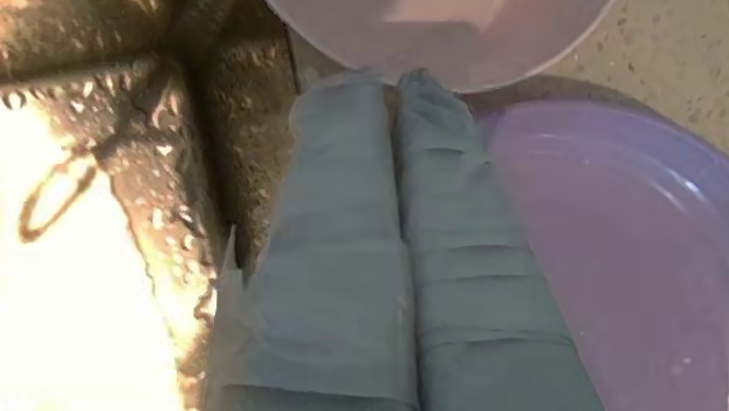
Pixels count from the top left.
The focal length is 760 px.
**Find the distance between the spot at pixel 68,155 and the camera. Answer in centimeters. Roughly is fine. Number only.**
44

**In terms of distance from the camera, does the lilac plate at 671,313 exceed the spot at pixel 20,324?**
no

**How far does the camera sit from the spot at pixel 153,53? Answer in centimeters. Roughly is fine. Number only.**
45

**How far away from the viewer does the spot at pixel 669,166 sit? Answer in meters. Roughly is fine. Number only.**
0.27

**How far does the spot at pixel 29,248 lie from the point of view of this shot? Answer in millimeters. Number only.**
441

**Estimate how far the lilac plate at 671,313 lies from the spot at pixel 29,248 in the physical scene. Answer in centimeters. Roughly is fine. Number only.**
35

